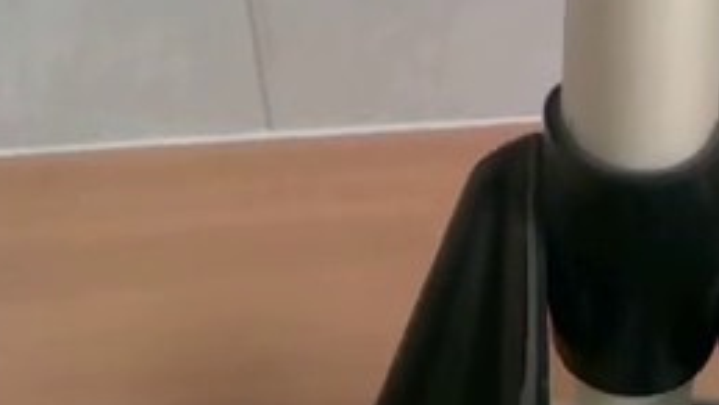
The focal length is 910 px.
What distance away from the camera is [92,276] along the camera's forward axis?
54.5 cm

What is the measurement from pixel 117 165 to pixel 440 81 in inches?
8.98

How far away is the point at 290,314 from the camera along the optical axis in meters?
0.51

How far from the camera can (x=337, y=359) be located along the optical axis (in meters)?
0.48

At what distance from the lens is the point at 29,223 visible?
0.59 metres

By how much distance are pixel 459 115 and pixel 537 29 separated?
0.09 meters

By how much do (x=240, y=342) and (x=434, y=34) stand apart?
10.85 inches

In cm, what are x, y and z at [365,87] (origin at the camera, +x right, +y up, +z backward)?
(0.6, 8.5, -68.1)

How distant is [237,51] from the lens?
66.5 centimetres

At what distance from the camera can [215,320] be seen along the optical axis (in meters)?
0.51

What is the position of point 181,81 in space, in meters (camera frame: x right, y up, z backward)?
(-0.121, 0.085, -0.678)

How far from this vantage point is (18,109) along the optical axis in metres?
0.69

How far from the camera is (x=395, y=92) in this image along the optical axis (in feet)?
2.24

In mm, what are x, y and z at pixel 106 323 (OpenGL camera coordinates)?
(-130, -64, -512)

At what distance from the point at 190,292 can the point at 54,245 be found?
0.308ft

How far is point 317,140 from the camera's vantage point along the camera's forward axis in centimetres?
65.5
